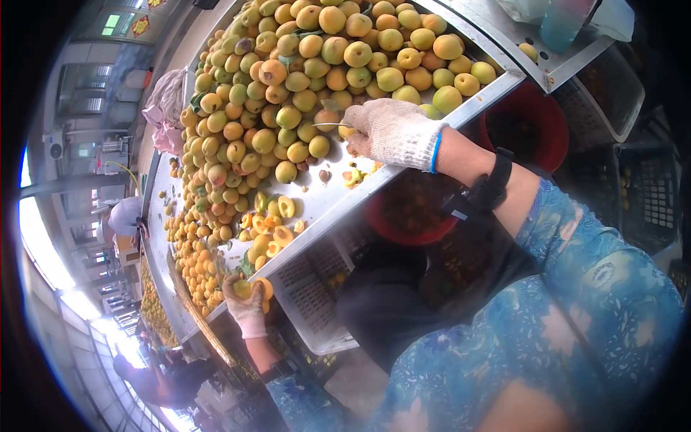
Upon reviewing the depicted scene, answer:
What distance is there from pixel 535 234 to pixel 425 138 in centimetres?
16.4

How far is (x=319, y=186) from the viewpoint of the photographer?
44.0cm

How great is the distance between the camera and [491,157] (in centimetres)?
20.3

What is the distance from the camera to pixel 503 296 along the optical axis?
22.7 cm

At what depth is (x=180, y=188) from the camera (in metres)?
0.77

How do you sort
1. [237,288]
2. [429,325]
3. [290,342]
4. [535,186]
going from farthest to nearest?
[290,342], [237,288], [429,325], [535,186]

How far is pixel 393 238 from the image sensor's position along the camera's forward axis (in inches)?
23.32

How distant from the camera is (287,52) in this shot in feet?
0.96

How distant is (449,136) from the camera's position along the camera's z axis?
0.701 ft

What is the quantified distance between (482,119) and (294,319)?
0.83 meters

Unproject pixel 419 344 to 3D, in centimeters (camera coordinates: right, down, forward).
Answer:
(8.1, 18.3, 26.4)

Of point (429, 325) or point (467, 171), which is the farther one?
point (429, 325)

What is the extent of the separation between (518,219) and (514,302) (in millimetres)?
97

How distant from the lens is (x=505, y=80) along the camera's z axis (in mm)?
236

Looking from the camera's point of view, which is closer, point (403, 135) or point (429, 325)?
point (403, 135)

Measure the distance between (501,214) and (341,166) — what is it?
0.29 meters

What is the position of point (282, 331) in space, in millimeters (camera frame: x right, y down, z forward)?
(-295, 449, 719)

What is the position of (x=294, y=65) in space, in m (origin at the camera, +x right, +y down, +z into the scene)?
(-0.116, -0.257, 0.316)

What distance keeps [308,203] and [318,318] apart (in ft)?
1.77

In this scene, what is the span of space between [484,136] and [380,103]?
1.131 ft

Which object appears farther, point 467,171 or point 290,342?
point 290,342

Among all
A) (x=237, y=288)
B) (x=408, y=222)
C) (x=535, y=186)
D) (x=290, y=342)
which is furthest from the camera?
(x=290, y=342)

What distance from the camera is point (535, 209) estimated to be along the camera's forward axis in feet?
0.60
